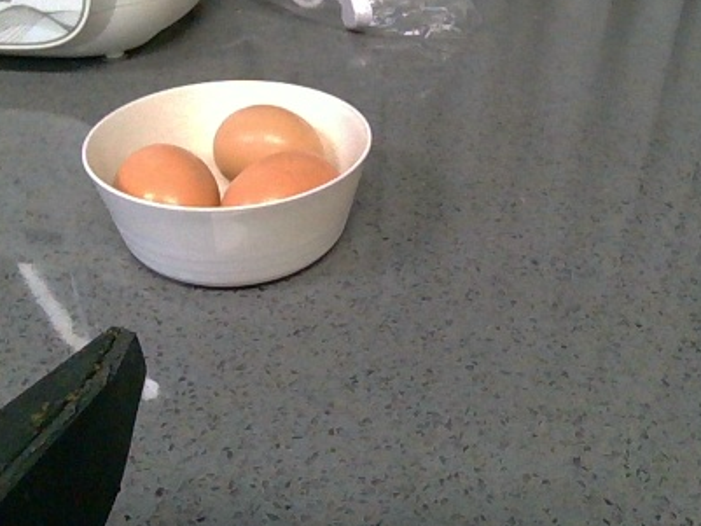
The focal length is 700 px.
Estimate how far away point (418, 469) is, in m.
0.209
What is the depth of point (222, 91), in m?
0.341
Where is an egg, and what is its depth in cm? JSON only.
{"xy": [170, 175], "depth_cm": 27.7}
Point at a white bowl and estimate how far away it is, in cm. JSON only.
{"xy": [247, 245], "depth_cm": 25.8}
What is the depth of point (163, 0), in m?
0.493
